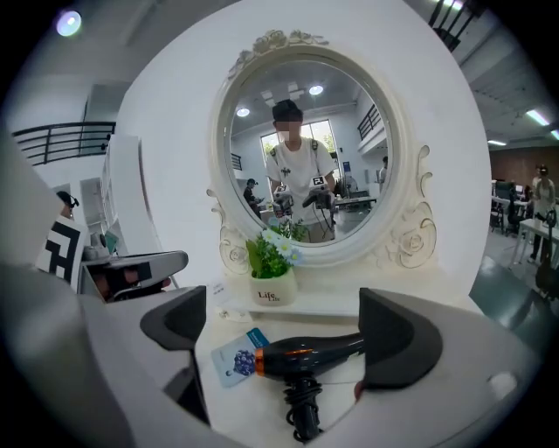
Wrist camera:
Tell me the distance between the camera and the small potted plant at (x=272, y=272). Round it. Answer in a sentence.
In this image, the depth of the small potted plant at (x=272, y=272) is roughly 30 cm.
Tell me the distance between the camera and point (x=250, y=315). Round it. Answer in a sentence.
In this image, the depth of point (x=250, y=315) is roughly 34 cm.
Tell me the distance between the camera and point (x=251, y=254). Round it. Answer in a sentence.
In this image, the depth of point (x=251, y=254) is roughly 32 cm.
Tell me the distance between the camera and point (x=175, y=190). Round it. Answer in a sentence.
In this image, the depth of point (x=175, y=190) is roughly 44 cm.
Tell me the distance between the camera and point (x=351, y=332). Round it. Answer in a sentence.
In this image, the depth of point (x=351, y=332) is roughly 25 cm.
